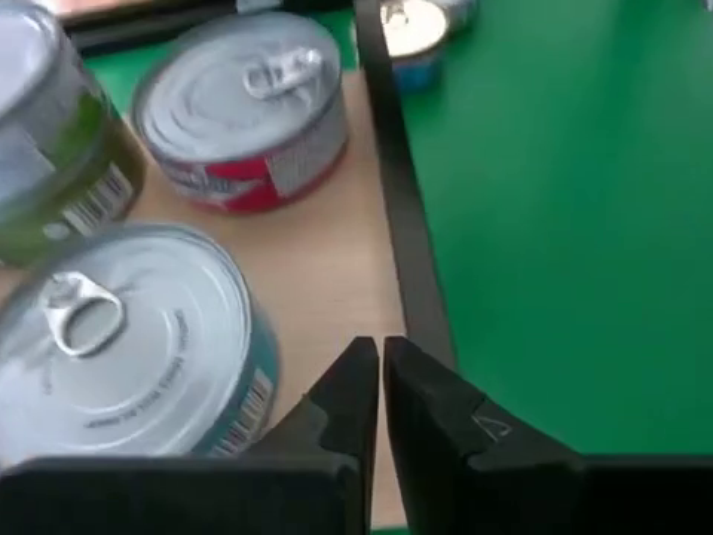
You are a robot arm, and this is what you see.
Prompt: Could you figure out which of the point at column 623, row 390 and the point at column 539, row 187 is farther away? Format: JSON
Response: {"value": "point at column 539, row 187"}

Prompt: Report the depth value at the point at column 323, row 297. Answer in centimeters. Format: JSON
Response: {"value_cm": 17.0}

Prompt: Given the point at column 107, row 121 and the point at column 183, row 366, return the one closer to the camera. Format: JSON
Response: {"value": "point at column 183, row 366"}

Prompt: What is the distance between the camera and the point at column 544, row 250, in centimeters? Format: JSON
Response: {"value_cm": 33.6}

Prompt: Determine whether the point at column 262, row 275 is located at a distance greater than 10 cm from the camera. Format: JSON
Response: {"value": true}

Prompt: How far would I have to move to get from the point at column 107, row 121 to the point at column 183, row 366 in a straight line, in centimeters? Format: JSON
Response: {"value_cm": 11.3}

